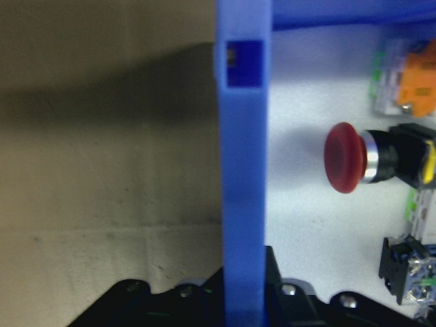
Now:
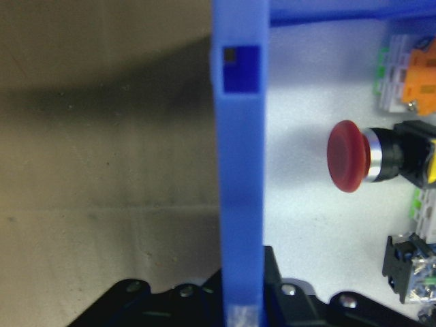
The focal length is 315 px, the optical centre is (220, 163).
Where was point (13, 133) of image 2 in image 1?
[41, 163]
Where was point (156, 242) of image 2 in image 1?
[167, 257]
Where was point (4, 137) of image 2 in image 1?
[33, 167]
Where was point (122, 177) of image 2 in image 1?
[139, 200]
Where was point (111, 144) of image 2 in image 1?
[129, 172]
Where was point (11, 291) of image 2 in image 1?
[32, 304]
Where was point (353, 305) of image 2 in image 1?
on the gripper
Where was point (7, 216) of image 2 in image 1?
[33, 236]
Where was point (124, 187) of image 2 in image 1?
[140, 209]
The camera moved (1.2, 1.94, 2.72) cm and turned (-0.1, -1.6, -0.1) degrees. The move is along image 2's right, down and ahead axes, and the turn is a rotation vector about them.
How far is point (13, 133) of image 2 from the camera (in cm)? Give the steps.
In image 1: (41, 163)
Lens distortion: small
With the camera's turn undone = (41, 163) rotated by (0.1, 1.6, 0.1) degrees = (52, 162)
Parallax in x = 52 - 13 = 39 px
Pixels from centre = 52 - 220 = -168 px
Depth = (focal length * move right - pixels from centre * move ahead) / parallax = (315 * 1.2 - (-168) * 2.72) / 39 = (378 - (-456.96)) / 39 = 834.96 / 39 = 21.4 cm
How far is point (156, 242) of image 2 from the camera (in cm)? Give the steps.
In image 1: (167, 257)
Lens distortion: small
With the camera's turn undone = (167, 257) rotated by (0.1, 1.6, 0.1) degrees = (176, 256)
Parallax in x = 176 - 156 = 20 px
Pixels from centre = 176 - 220 = -44 px
Depth = (focal length * move right - pixels from centre * move ahead) / parallax = (315 * 1.2 - (-44) * 2.72) / 20 = (378 - (-119.68)) / 20 = 497.68 / 20 = 24.9 cm
